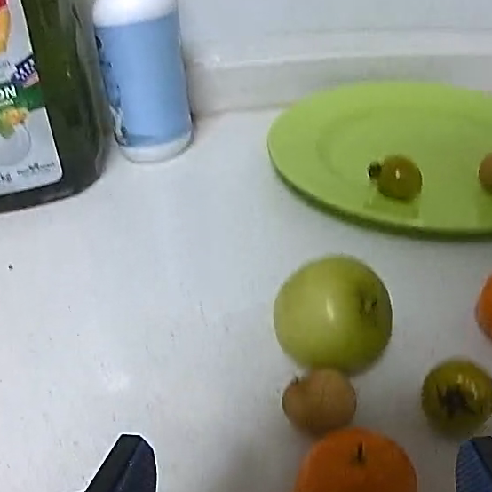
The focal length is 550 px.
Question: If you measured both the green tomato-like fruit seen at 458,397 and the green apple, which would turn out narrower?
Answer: green tomato-like fruit

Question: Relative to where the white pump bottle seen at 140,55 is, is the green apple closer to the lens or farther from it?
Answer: closer

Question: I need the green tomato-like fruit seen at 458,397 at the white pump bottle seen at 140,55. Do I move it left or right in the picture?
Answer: left

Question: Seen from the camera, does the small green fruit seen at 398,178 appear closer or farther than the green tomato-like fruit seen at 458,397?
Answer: farther

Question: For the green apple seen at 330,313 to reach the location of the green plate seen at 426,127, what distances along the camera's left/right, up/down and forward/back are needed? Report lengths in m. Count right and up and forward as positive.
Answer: [0.086, 0.142, 0.199]

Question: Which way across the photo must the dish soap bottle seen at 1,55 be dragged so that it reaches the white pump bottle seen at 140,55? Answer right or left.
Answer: right

